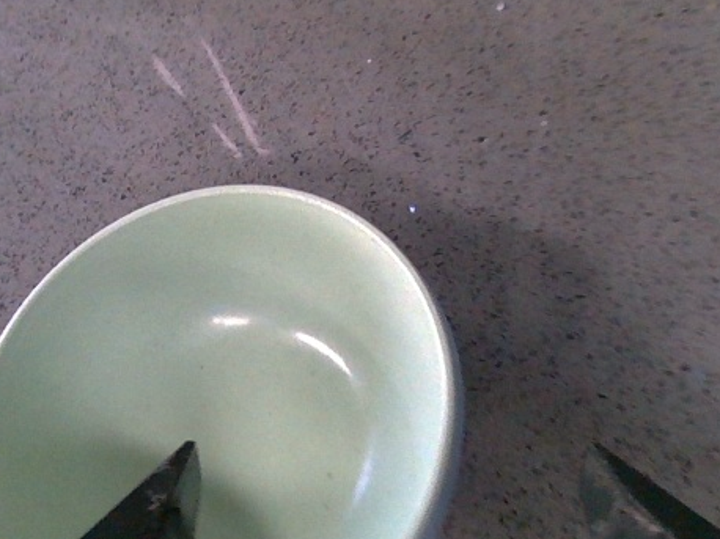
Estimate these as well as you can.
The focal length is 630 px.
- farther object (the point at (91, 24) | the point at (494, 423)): The point at (91, 24).
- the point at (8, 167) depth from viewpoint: 30.5cm.
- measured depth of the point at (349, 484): 21.0cm.
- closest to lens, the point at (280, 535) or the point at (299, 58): The point at (280, 535).
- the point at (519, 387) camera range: 21.4cm.
